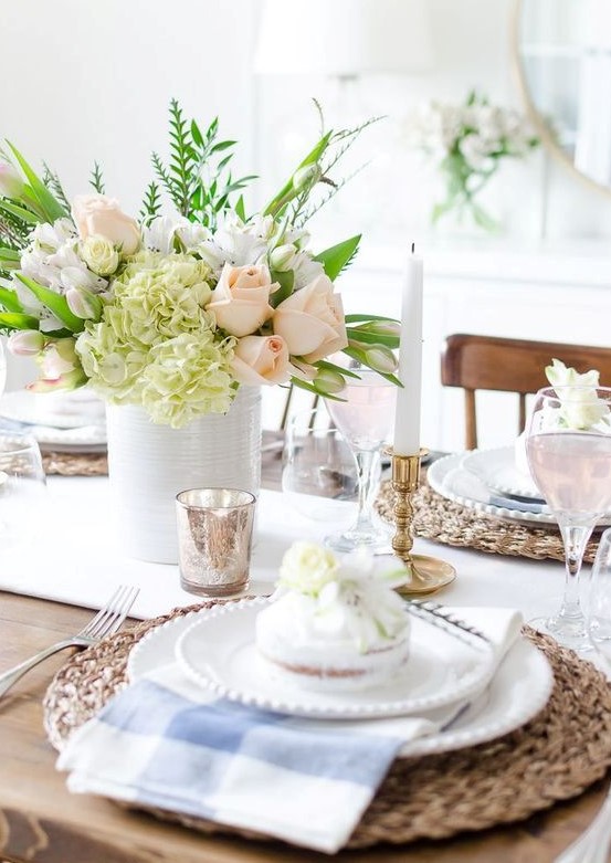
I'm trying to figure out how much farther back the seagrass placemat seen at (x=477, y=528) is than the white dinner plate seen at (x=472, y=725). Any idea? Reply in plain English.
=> Just about 0.48 m.
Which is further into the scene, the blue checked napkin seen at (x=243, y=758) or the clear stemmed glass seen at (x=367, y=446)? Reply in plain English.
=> The clear stemmed glass.
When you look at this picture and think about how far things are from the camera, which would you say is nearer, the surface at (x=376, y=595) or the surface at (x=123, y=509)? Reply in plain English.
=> It looks like the surface at (x=376, y=595) is nearer.
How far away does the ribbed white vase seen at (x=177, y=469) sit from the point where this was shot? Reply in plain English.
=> Roughly 1.74 m.
